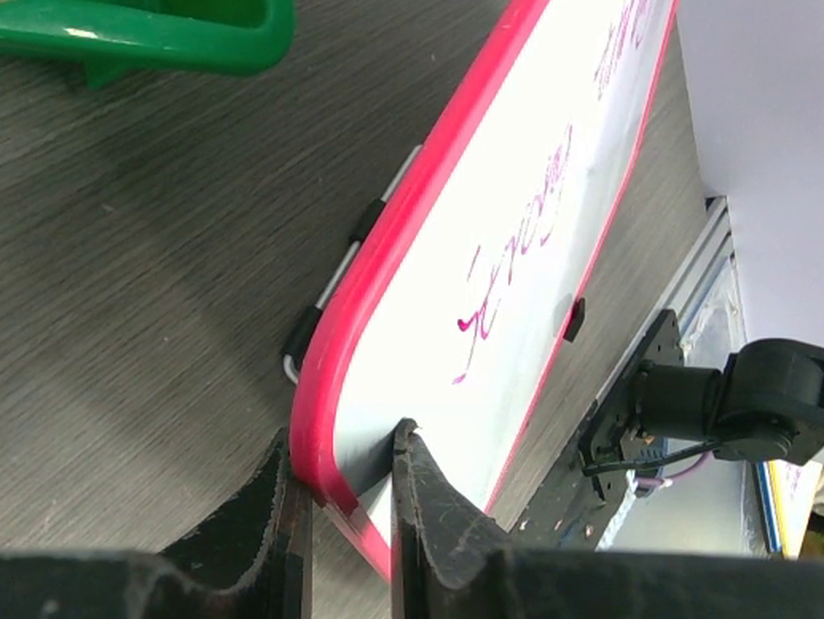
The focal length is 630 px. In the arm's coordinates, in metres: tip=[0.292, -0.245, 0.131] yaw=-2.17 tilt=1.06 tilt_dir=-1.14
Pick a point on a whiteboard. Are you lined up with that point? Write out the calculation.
Whiteboard: at (442, 327)
Spot straight below the gripper: (138, 407)
Offset right in the image ≈ 0.017 m
Offset up in the image ≈ 0.027 m
Image right, in the arm's axes = (cos(yaw), sin(yaw)) = (cos(-2.17), sin(-2.17)) = (-0.564, -0.826)
Image up, in the arm's axes = (-sin(yaw), cos(yaw)) = (0.826, -0.564)
Move = offset right × image right + offset up × image up = 0.017 × (-0.564, -0.826) + 0.027 × (0.826, -0.564) = (0.013, -0.029) m
Target = tip + move = (0.292, -0.245) + (0.013, -0.029) = (0.305, -0.274) m
Distance to move = √(0.013² + (-0.029)²) = 0.032 m
Lined up (within 0.02 m)? 0.032 ≥ 0.02, so no
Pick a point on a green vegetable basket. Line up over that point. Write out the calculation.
Green vegetable basket: at (257, 21)
Spot straight below the gripper: (138, 407)
Offset right in the image ≈ 0.014 m
Offset up in the image ≈ 0.126 m
Image right, in the arm's axes = (cos(yaw), sin(yaw)) = (cos(-2.17), sin(-2.17)) = (-0.564, -0.826)
Image up, in the arm's axes = (-sin(yaw), cos(yaw)) = (0.826, -0.564)
Move = offset right × image right + offset up × image up = 0.014 × (-0.564, -0.826) + 0.126 × (0.826, -0.564) = (0.096, -0.083) m
Target = tip + move = (0.292, -0.245) + (0.096, -0.083) = (0.388, -0.328) m
Distance to move = √(0.096² + (-0.083)²) = 0.127 m
Lined up before moving (within 0.02 m)? 0.127 ≥ 0.02, so no
